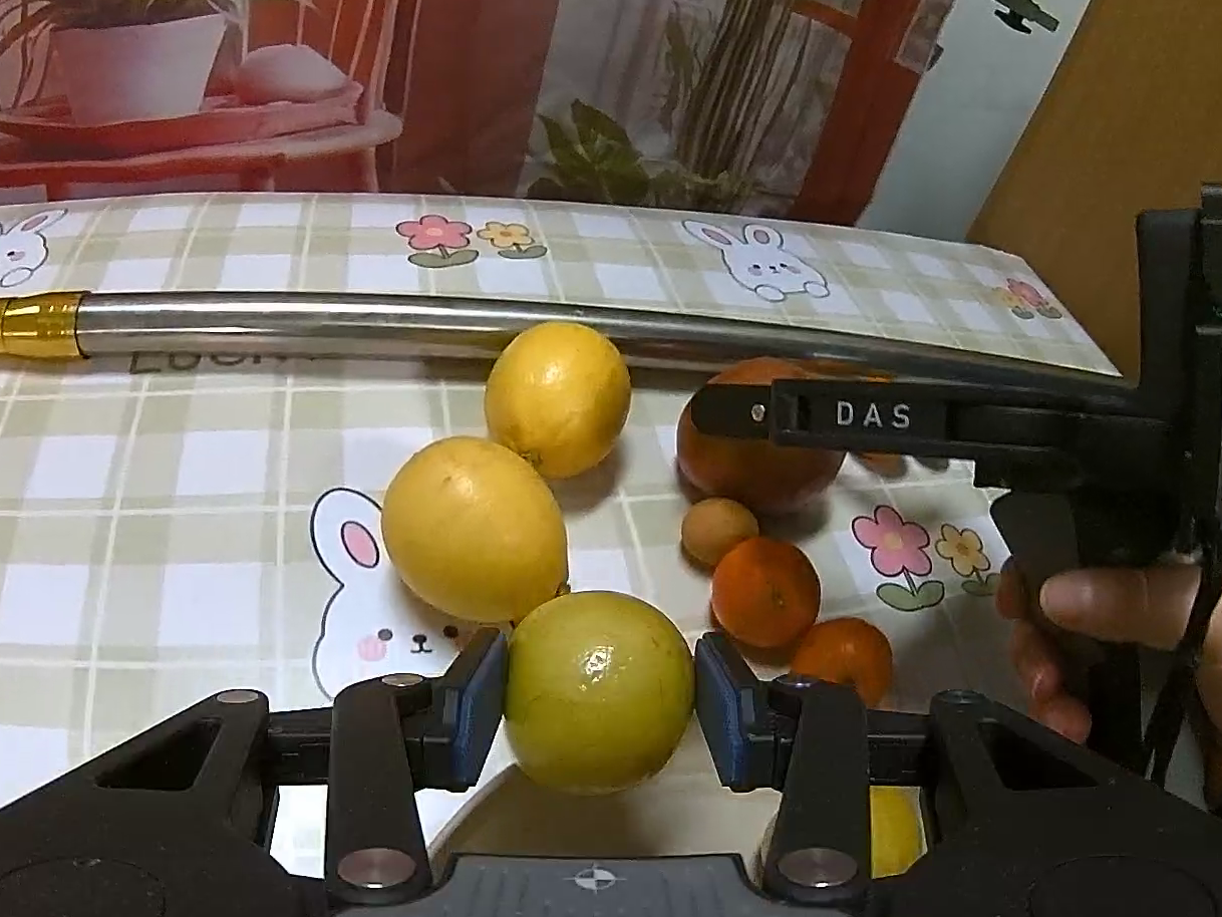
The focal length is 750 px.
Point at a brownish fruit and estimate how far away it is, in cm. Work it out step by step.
Position in the image: (713, 526)
Edges: (684, 550), (743, 506)
Span in the image = √((743 - 684)² + (550 - 506)²) = 74 px
Actual span ≈ 2.7 cm
Distance = focal length × actual span / span in the image = 750 × 2.7 / 74 = 27.4 cm
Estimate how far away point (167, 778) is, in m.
0.078
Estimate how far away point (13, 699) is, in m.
0.181
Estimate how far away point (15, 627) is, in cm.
19.6
